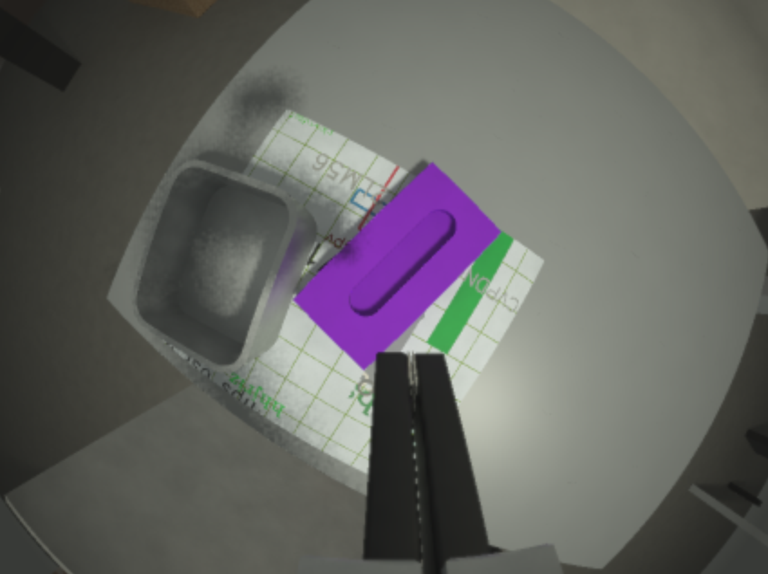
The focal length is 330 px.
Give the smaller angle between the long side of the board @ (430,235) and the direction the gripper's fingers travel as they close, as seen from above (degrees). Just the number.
47
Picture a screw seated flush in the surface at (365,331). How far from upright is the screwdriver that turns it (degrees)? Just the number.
0
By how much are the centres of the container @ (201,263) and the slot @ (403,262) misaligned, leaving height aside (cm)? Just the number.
14
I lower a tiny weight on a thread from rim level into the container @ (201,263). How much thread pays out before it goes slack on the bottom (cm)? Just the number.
6
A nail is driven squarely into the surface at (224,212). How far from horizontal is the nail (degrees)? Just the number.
90
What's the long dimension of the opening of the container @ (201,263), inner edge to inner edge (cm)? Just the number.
12
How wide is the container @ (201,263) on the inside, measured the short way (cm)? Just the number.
10
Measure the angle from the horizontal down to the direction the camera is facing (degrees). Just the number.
88
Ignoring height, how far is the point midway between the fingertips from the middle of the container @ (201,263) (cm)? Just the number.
14
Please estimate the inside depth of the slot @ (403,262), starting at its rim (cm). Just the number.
1
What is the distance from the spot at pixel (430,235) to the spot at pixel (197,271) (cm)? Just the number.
21
